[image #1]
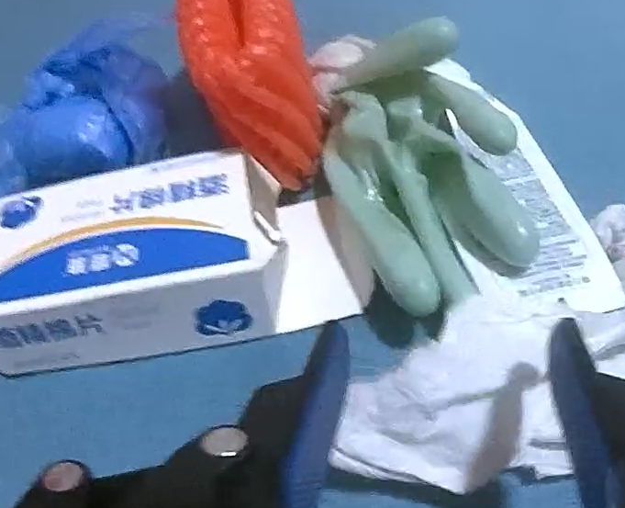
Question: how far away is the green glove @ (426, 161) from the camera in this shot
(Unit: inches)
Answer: 7.4 inches

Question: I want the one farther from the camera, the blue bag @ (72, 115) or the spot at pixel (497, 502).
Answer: The blue bag @ (72, 115)

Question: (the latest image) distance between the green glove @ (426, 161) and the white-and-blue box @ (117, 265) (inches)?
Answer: 4.2 inches

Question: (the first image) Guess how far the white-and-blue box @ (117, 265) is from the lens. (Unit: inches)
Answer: 6.3 inches

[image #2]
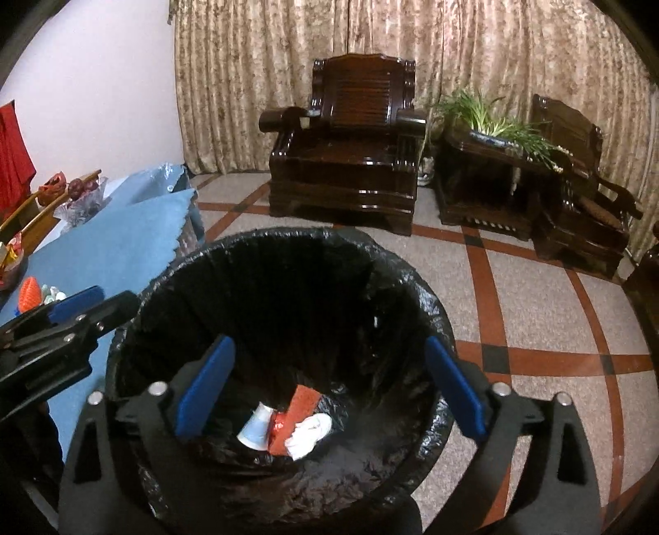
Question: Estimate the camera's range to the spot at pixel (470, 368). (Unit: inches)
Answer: 3.1 inches

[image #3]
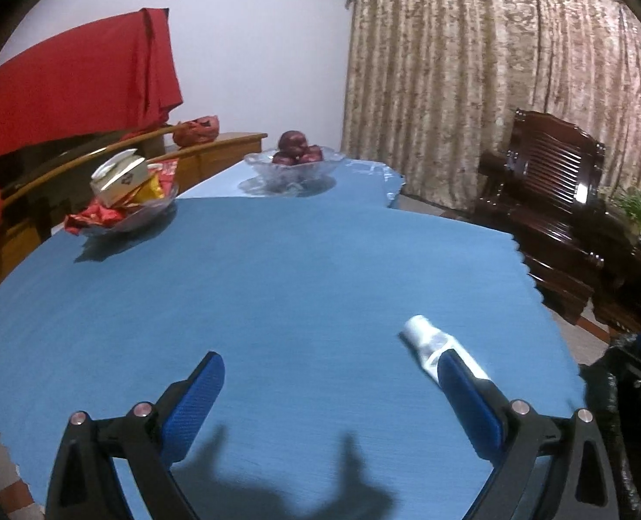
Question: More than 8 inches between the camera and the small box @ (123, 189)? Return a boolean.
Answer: True

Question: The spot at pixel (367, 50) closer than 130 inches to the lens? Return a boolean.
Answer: True

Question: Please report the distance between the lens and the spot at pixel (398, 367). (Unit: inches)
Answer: 9.3 inches

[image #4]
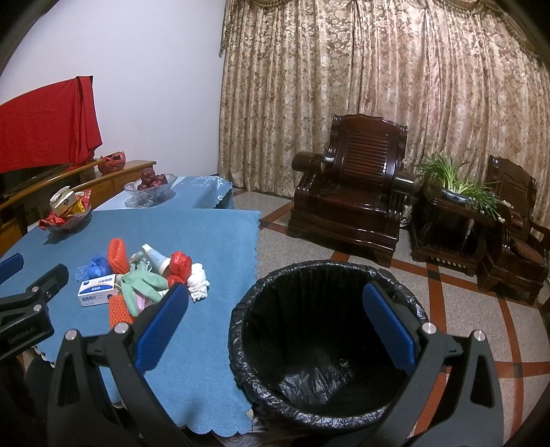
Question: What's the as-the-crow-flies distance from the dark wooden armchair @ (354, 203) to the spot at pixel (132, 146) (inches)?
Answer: 78.3 inches

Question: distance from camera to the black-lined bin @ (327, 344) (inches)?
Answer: 18.6 inches

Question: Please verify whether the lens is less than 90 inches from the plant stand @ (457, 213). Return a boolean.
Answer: True

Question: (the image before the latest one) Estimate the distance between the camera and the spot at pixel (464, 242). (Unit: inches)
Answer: 17.2 inches

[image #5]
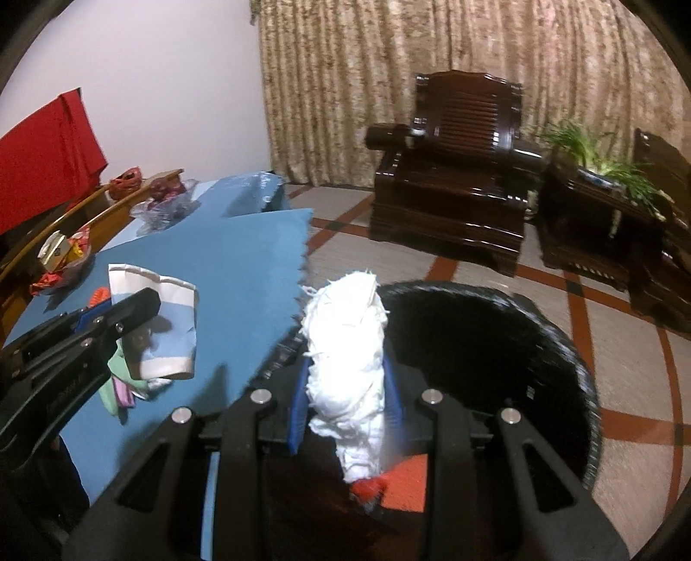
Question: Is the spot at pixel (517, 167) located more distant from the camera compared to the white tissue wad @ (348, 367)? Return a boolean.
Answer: True

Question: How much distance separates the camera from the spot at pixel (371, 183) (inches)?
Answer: 84.7 inches

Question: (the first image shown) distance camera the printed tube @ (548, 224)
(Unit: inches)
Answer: 7.4 inches

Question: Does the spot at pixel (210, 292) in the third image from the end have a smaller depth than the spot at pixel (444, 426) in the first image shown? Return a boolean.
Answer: False

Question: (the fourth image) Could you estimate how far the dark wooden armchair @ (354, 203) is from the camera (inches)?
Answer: 51.8 inches

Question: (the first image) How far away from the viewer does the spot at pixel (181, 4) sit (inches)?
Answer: 7.5 inches

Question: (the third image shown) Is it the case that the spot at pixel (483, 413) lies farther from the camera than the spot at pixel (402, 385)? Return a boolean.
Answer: False

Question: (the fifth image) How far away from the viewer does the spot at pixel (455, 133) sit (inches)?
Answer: 53.5 inches

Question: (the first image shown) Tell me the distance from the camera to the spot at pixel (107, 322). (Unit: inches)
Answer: 6.4 inches

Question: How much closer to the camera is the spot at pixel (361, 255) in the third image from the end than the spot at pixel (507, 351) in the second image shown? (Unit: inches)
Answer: 11.4 inches

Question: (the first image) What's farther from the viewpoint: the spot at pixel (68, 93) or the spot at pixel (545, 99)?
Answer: The spot at pixel (545, 99)

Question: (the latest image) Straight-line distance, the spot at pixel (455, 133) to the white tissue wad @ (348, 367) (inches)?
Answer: 67.9 inches

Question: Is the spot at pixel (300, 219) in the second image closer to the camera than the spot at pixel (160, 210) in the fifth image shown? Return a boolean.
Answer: False

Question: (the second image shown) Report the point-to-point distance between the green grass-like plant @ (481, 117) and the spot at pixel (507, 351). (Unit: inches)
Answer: 47.2 inches

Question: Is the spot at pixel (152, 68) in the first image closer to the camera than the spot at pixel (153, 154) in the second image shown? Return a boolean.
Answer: True

